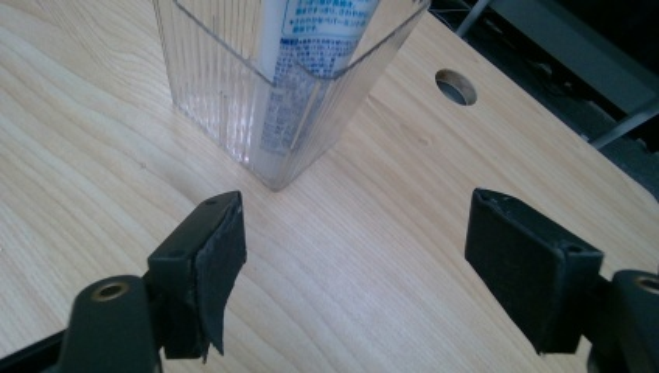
The surface at [145, 201] lies at roughly 19.4 centimeters from the camera.
The surface at [142, 39] is more remote from the camera than the surface at [311, 255] by 3.6 centimeters.
The distance between the lens and the surface at [549, 98] is 173.3 centimeters.
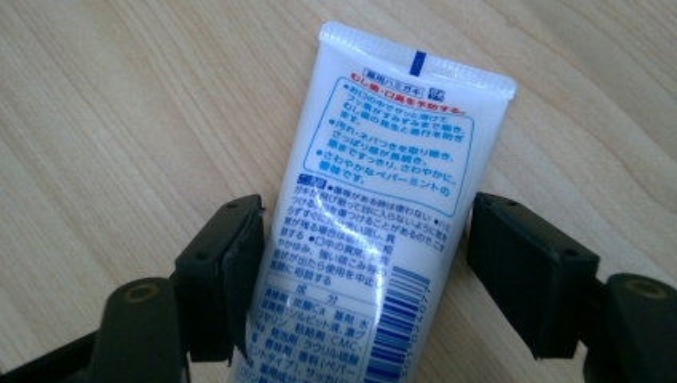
The surface at [326, 299] lies at roughly 8.7 centimeters from the camera.
The surface at [628, 67] is more remote from the camera than the surface at [439, 227] by 2.1 centimeters.
The distance between the lens and the surface at [490, 80] is 10.2 centimeters.
